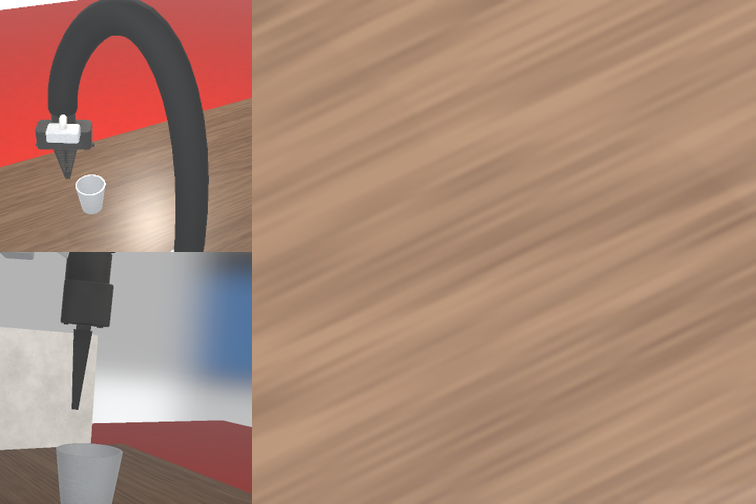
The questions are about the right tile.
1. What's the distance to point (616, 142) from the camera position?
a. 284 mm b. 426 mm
a
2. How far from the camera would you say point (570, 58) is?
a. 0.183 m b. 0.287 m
b
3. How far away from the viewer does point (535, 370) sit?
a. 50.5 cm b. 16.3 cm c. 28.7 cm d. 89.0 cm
c
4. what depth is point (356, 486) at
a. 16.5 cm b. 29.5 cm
b
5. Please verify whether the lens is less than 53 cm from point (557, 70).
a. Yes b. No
a
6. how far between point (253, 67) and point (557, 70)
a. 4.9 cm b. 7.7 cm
b
